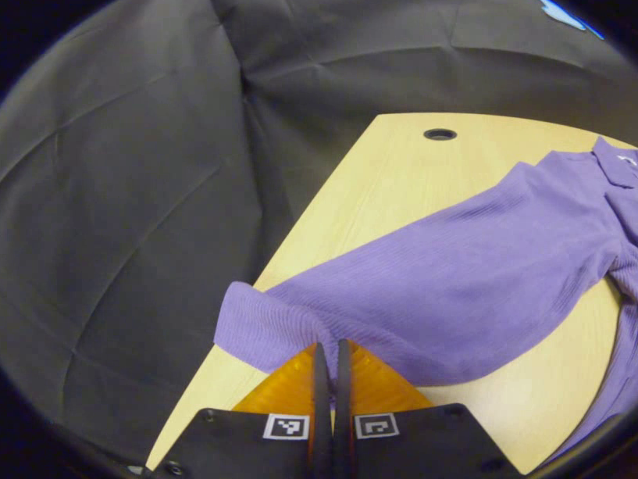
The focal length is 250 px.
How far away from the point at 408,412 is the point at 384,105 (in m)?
0.636

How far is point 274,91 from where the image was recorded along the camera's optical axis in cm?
60.1

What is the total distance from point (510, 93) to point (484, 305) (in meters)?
0.523

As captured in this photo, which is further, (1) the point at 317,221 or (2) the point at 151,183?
(2) the point at 151,183

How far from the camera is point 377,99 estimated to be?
0.504 m

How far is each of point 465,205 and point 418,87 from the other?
428mm

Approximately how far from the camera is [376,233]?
0.221 m

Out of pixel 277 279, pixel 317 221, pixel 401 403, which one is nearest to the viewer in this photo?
pixel 401 403

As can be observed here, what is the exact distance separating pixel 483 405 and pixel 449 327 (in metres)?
0.066

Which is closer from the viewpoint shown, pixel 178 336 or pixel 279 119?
pixel 178 336

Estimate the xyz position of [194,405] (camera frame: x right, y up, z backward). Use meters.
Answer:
(-0.095, -0.138, -0.129)

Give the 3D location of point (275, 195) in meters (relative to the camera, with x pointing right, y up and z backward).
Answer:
(-0.140, 0.157, -0.773)

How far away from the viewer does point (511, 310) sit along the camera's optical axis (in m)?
0.124

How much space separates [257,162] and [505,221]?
67.4 centimetres

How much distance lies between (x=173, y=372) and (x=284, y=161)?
78.6 centimetres

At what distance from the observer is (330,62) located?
1.557 ft

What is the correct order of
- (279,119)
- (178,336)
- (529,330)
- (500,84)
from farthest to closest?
(279,119)
(178,336)
(500,84)
(529,330)

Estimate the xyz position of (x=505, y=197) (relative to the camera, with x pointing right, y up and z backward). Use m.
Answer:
(0.184, 0.049, -0.194)

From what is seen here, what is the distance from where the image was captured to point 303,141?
69.7 centimetres

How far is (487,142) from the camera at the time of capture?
305mm

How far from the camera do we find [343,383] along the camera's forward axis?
0.294ft

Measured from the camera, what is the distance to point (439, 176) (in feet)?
0.873

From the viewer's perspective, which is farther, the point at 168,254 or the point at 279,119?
the point at 279,119
